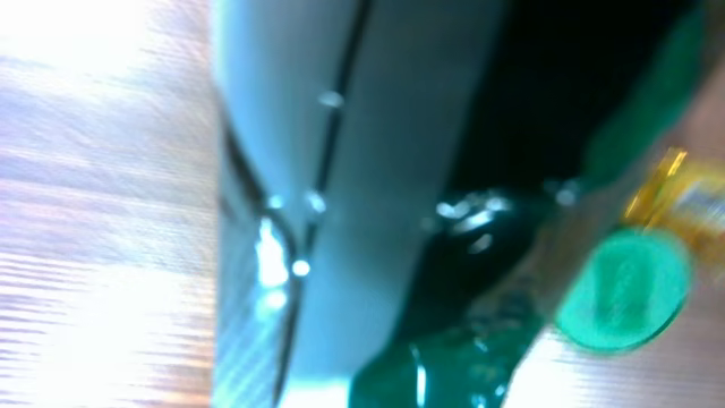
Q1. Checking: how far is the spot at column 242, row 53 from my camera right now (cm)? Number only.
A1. 20.2

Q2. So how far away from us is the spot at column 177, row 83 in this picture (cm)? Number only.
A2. 20.5

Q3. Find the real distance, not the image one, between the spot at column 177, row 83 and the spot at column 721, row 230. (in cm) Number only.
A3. 37.4

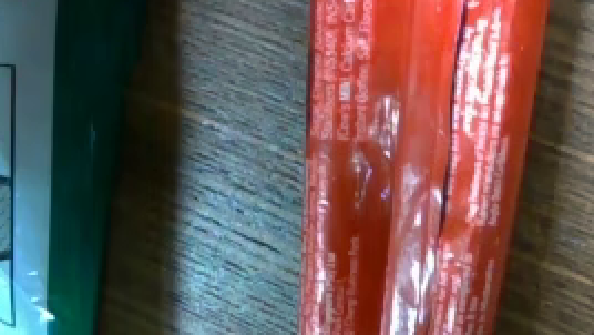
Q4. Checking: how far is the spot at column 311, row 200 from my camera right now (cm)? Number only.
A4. 9.1

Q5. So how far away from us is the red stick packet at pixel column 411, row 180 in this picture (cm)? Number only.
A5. 8.5

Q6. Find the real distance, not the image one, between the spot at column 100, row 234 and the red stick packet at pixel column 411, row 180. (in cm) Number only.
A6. 5.4

